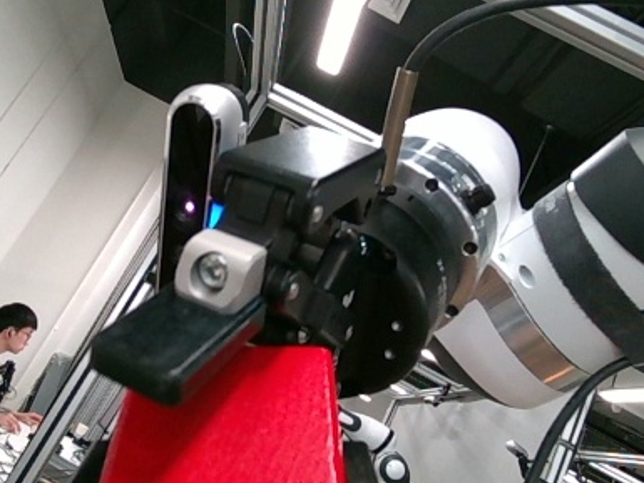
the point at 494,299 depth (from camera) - 13.0 inches
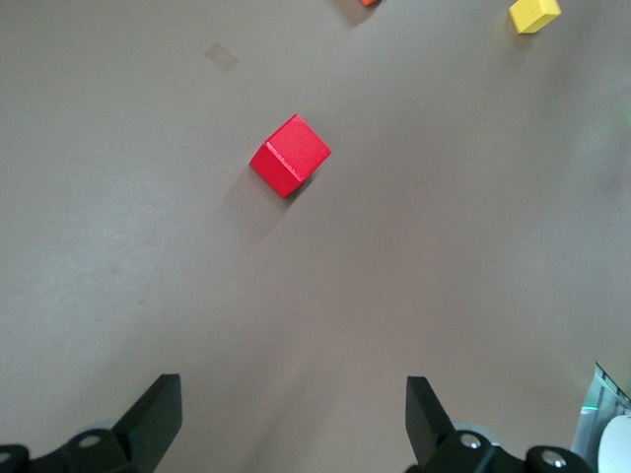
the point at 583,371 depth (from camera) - 21.3 inches
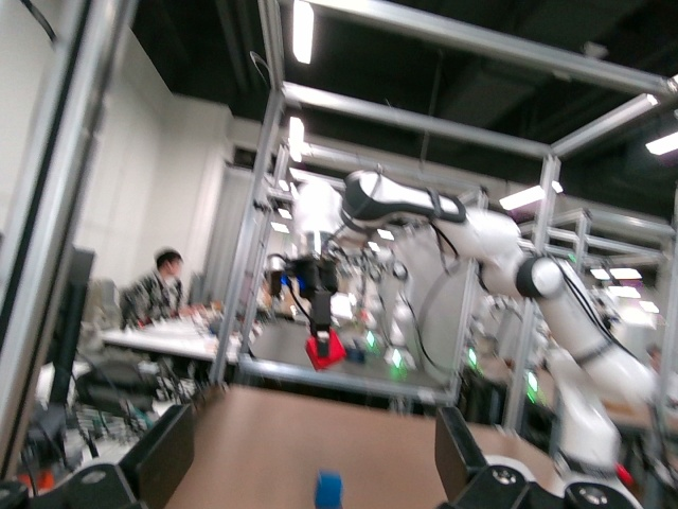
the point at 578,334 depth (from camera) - 35.2 inches
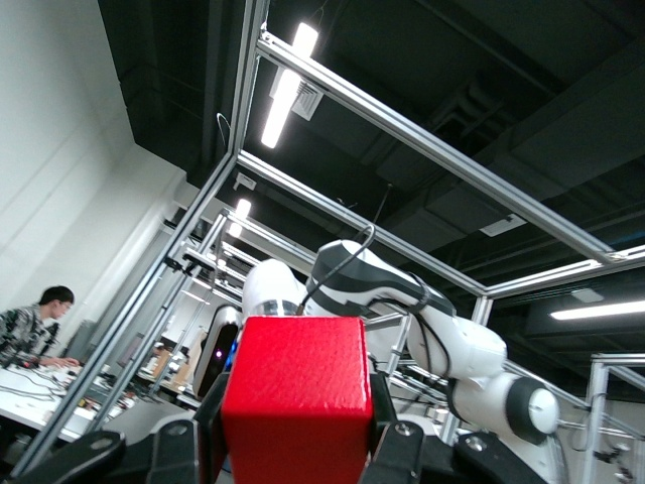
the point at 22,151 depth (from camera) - 127.9 inches
